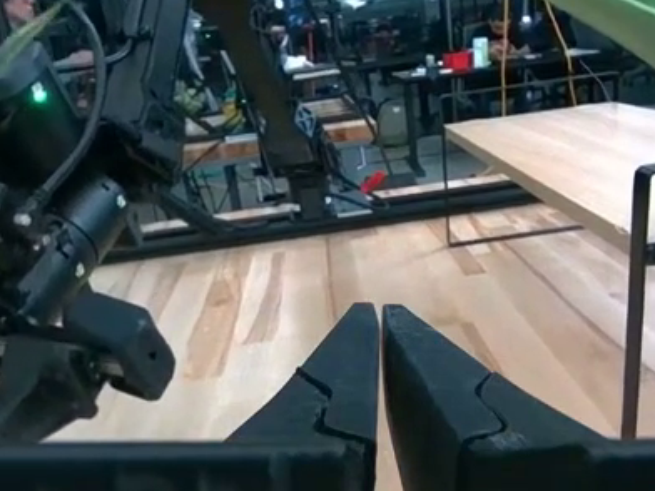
<question>camera to point <299, 212> distance pls
A. 77.5 cm
B. 36.2 cm</question>
<answer>A. 77.5 cm</answer>
<question>camera to point <583, 57> distance pls
A. 256.8 cm
B. 366.8 cm</question>
<answer>B. 366.8 cm</answer>
<question>camera to point <652, 42> distance pls
A. 11.3 cm
B. 7.6 cm</question>
<answer>B. 7.6 cm</answer>
<question>camera to point <410, 396> distance pls
A. 3.9 cm
B. 1.9 cm
C. 16.1 cm
D. 7.9 cm</question>
<answer>D. 7.9 cm</answer>
